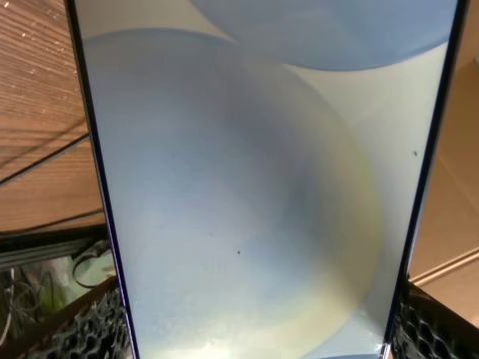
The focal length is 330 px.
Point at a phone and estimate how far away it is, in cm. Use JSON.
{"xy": [265, 100], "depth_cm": 6.9}
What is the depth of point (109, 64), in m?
0.07
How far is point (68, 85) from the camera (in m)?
0.23
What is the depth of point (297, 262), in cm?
8.2
